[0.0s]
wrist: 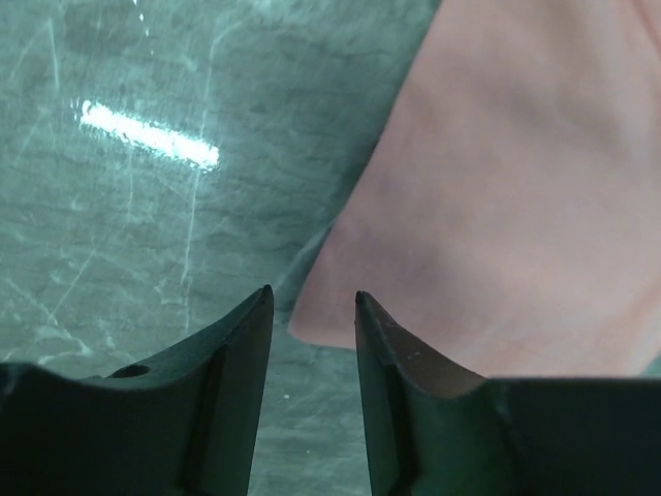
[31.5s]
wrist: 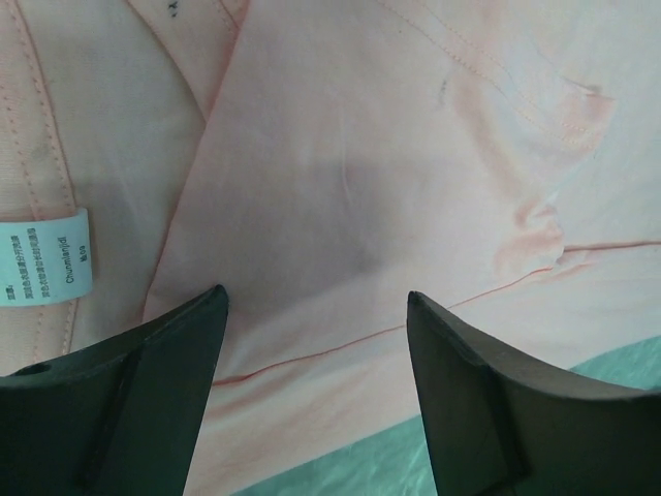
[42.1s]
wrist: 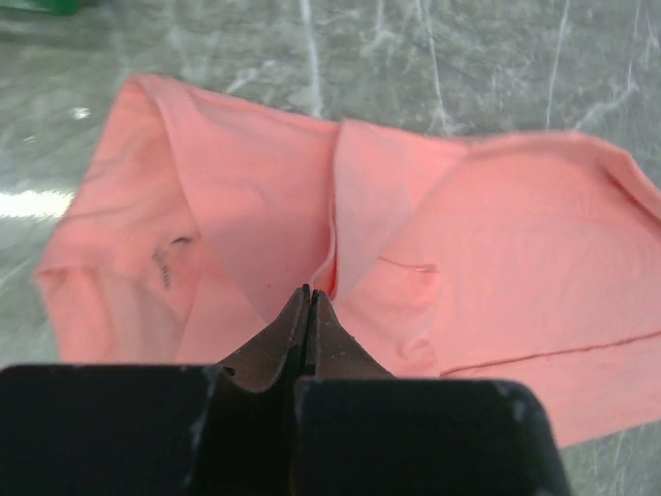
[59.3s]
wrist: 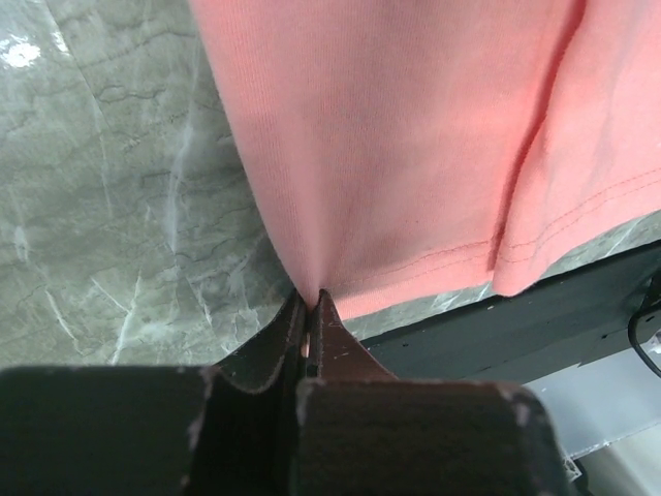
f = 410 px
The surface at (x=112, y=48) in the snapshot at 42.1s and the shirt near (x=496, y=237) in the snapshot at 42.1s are 0.321 meters apart.
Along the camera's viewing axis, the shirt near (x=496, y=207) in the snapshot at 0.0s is 0.166 meters out.
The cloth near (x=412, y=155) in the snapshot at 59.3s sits 0.119 meters from the camera.
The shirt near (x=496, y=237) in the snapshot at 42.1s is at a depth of 0.361 meters.
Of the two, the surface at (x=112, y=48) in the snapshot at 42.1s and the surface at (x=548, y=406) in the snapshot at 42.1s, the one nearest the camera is the surface at (x=112, y=48) in the snapshot at 42.1s.
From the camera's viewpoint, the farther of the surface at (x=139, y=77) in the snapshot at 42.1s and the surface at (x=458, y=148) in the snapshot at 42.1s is the surface at (x=458, y=148) in the snapshot at 42.1s.
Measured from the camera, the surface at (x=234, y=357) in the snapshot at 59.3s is 0.084 meters away.
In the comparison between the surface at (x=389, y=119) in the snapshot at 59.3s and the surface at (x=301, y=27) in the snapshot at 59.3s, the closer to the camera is the surface at (x=301, y=27) in the snapshot at 59.3s.
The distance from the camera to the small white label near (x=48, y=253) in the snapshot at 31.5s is 0.117 meters.
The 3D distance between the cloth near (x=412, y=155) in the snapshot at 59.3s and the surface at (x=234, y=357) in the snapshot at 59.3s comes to 0.075 meters.
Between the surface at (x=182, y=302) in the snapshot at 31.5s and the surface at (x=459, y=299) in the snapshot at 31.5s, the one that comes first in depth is the surface at (x=182, y=302) in the snapshot at 31.5s.
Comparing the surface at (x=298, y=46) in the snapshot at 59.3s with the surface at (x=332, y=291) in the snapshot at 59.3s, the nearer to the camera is the surface at (x=298, y=46) in the snapshot at 59.3s.
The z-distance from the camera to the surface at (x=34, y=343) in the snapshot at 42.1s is 0.220 meters.
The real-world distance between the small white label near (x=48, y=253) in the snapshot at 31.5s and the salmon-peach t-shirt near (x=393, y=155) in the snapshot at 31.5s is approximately 0.119 meters.
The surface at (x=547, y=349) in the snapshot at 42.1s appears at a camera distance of 0.396 meters.
